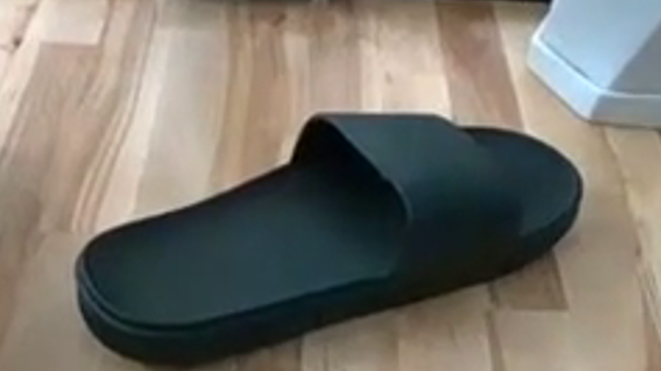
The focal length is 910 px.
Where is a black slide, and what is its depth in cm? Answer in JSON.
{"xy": [414, 205], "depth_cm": 40.7}
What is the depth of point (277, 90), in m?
0.562
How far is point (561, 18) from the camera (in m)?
0.574
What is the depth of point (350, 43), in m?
0.609
